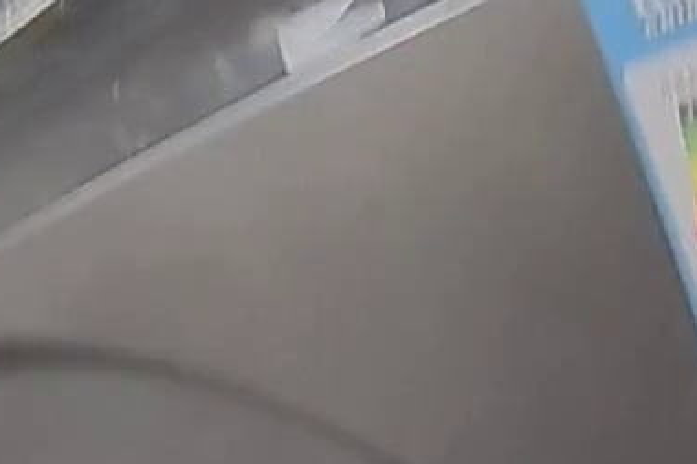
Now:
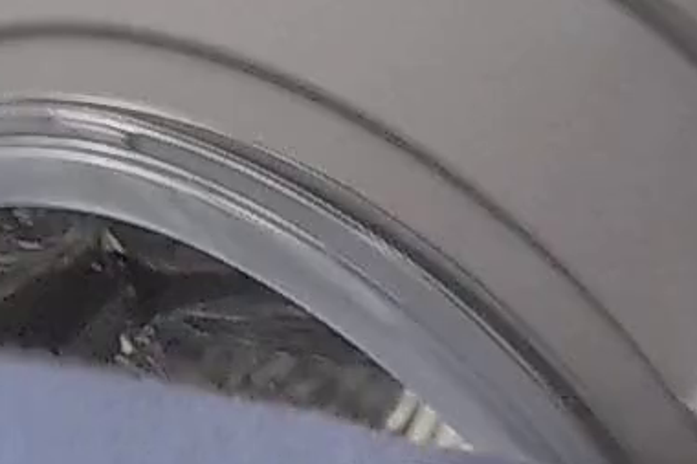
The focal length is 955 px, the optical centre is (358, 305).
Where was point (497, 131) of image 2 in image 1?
out of view
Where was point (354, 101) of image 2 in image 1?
out of view
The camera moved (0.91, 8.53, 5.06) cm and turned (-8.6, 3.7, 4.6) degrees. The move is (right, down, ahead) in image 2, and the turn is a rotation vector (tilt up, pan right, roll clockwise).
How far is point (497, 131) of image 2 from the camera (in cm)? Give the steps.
Match in image 1: out of view, so can't triangulate
Estimated depth ≈ 16.3 cm
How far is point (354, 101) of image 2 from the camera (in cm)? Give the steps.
Match in image 1: out of view, so can't triangulate
Estimated depth ≈ 17.4 cm
